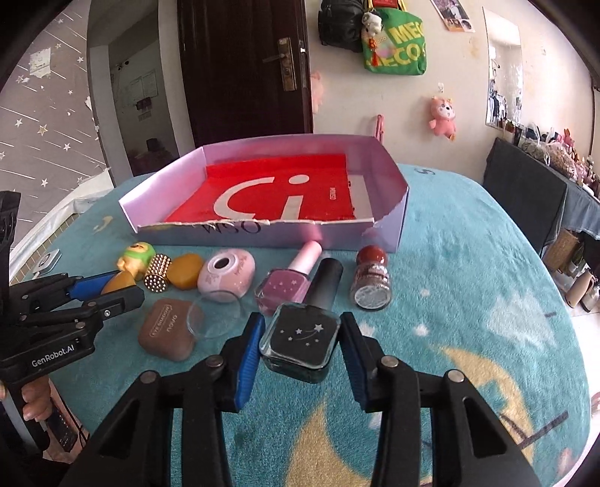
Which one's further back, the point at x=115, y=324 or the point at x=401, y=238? The point at x=401, y=238 sits farther back.
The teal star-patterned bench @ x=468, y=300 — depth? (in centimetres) Depth: 15.4 centimetres.
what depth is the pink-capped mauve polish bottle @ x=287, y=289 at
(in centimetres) Approximately 16.0 centimetres.
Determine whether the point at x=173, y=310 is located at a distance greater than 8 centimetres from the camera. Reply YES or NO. YES
